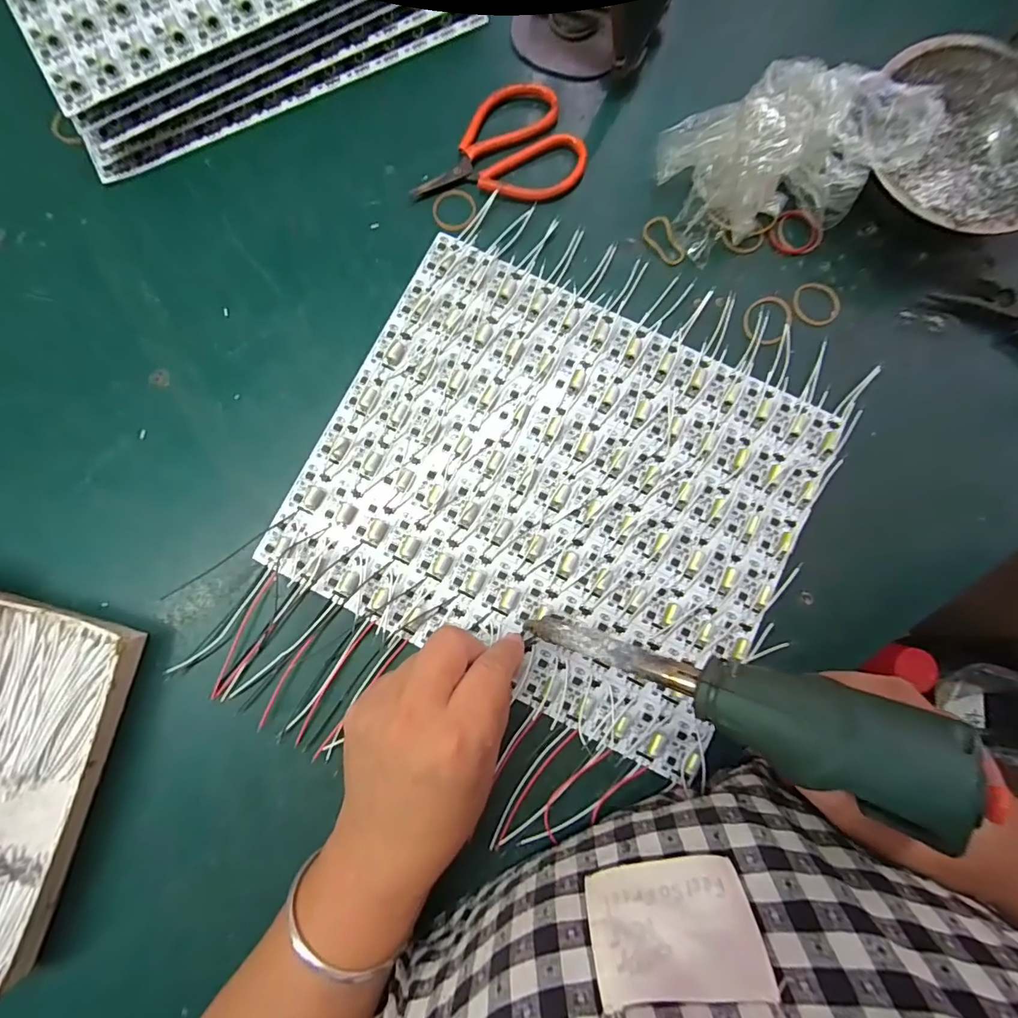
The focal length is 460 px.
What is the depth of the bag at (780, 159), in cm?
27.5
